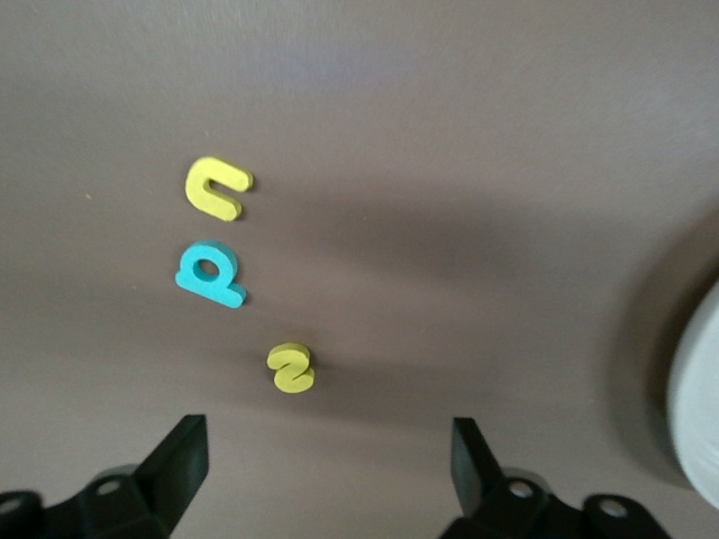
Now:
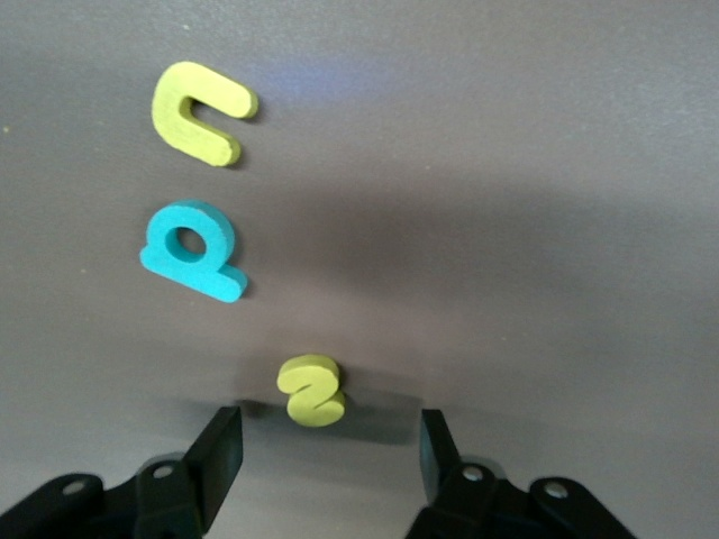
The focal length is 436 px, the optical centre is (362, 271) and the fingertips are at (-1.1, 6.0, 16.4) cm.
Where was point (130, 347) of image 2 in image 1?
[165, 338]
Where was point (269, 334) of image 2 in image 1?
[261, 328]
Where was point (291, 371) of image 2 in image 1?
[276, 354]
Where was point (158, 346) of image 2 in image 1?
[184, 337]
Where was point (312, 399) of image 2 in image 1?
[290, 373]
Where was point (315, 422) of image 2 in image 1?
[292, 389]
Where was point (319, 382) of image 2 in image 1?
[296, 361]
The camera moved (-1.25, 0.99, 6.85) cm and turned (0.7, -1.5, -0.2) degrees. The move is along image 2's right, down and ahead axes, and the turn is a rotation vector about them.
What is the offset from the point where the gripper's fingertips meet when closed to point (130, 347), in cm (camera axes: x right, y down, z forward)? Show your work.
Match in image 1: (165, 338)
Lens distortion: small
Without the rotation = (165, 338) rotated by (-0.7, 1.5, 0.2) degrees = (178, 342)
Disparity in x = 178 − 130 = 48 px
Pixels from centre = 178 − 362 = -184 px
Depth = (focal length × move right − pixels from centre × move ahead) ÷ disparity = (436 × (-1.25) − (-184) × 6.85) ÷ 48 = (-545 − (-1260.4)) ÷ 48 = 715.4 ÷ 48 = 14.9 cm
Right of the camera = (x − centre x) × depth ÷ focal length = (130 − 362) × 14.9 ÷ 436 = -7.9 cm
Down from the camera = (y − centre y) × depth ÷ focal length = (347 − 271) × 14.9 ÷ 436 = 2.6 cm
Offset = (right, down, depth) − fingertips = (-7.9, 2.6, 14.9) − (-1.1, 6.0, 16.4) = (-6.8, -3.4, -1.5) cm
Would closing now pinch that exact spot? no
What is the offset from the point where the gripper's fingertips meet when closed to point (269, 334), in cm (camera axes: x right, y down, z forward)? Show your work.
Match in image 1: (261, 328)
Lens distortion: small
Without the rotation = (261, 328) rotated by (-0.7, 1.5, 0.2) degrees = (273, 333)
Disparity in x = 273 − 269 = 4 px, too small to triangulate
Depth ≈ 14.7 cm
Right of the camera = (x − centre x) × depth ÷ focal length = (269 − 362) × 14.7 ÷ 436 = -3.1 cm
Down from the camera = (y − centre y) × depth ÷ focal length = (334 − 271) × 14.7 ÷ 436 = 2.1 cm
Offset = (right, down, depth) − fingertips = (-3.1, 2.1, 14.7) − (-1.1, 6.0, 16.4) = (-2.0, -3.9, -1.7) cm
Would closing now pinch that exact spot? no
